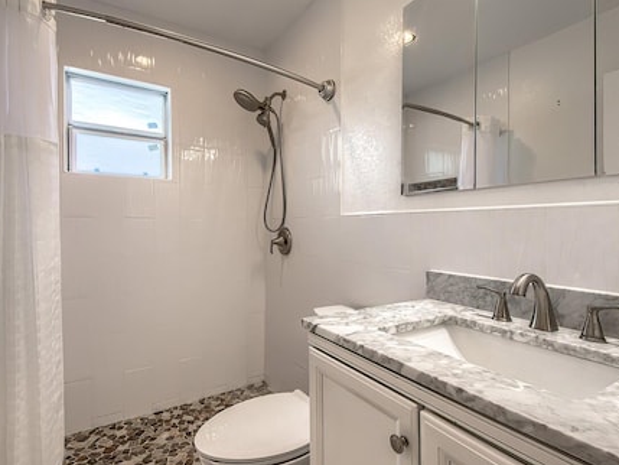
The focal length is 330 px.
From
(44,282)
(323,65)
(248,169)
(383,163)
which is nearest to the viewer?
(44,282)

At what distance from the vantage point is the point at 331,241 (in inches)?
66.9

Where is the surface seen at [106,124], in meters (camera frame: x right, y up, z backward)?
(-1.18, 0.63, -1.87)

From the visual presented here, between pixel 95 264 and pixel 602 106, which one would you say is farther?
pixel 95 264

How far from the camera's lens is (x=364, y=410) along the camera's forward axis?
74cm

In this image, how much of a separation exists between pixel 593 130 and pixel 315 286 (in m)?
1.33

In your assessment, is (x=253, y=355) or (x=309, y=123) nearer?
(x=309, y=123)

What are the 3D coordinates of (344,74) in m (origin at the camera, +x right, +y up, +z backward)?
(0.17, 0.78, -1.58)

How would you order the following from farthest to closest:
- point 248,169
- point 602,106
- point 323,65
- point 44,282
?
point 248,169, point 323,65, point 44,282, point 602,106

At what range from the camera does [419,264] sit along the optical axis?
123cm

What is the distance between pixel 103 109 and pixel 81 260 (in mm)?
868

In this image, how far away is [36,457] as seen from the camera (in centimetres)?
107

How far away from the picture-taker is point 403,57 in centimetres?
127

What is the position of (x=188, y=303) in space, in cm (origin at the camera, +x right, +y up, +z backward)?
(-75, -44, -208)

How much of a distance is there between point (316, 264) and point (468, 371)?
125 cm

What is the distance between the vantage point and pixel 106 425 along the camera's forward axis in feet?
6.05

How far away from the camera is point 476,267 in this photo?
105cm

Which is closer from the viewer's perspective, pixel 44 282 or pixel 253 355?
pixel 44 282

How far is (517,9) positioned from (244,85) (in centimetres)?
166

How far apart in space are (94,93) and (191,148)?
1.94ft

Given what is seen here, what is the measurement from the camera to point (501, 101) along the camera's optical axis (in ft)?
3.26

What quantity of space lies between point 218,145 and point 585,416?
2.09 metres

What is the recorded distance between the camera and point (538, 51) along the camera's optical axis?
902 mm
